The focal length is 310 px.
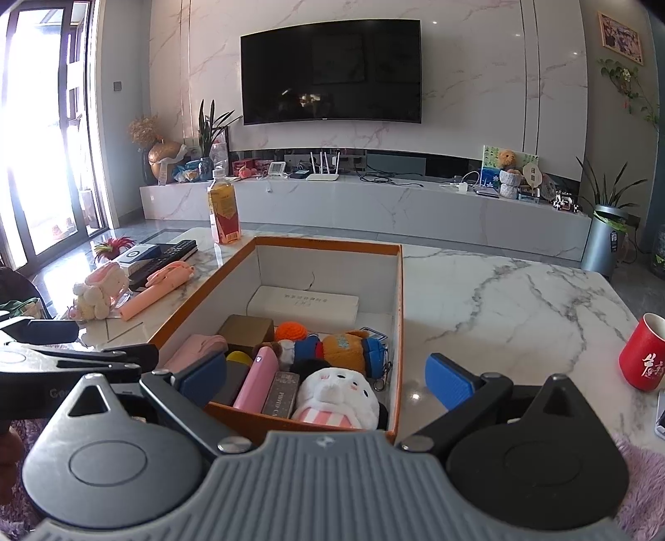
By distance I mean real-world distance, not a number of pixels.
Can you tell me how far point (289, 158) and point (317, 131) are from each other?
28.9 centimetres

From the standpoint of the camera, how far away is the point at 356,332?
1.186ft

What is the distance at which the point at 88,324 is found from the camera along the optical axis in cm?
44.2

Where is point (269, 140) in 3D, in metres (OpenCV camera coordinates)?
(-0.419, -1.008, 2.053)

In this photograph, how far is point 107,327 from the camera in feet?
1.439

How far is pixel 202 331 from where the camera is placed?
1.066 ft

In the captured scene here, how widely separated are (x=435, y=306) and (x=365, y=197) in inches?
56.95

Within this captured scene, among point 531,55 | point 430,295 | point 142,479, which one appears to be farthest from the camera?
point 531,55

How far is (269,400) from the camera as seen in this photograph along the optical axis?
0.255m

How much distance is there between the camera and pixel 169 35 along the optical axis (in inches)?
69.08

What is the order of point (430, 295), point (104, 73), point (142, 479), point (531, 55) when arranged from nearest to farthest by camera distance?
1. point (142, 479)
2. point (430, 295)
3. point (531, 55)
4. point (104, 73)

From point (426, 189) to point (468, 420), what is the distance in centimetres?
181.6

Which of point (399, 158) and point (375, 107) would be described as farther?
point (399, 158)

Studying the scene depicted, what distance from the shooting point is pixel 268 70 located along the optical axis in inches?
66.75

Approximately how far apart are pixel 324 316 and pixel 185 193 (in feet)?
7.218

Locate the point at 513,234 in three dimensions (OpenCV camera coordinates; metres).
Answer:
(1.118, -0.283, 1.635)

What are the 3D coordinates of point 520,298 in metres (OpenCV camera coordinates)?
(0.357, 0.032, 0.499)

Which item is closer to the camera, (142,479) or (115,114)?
(142,479)

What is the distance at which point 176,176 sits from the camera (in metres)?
2.198

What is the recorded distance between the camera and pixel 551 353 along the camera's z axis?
36.5 cm

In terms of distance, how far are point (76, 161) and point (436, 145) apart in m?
2.906

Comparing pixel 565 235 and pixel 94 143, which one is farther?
pixel 94 143

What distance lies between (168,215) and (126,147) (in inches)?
31.23
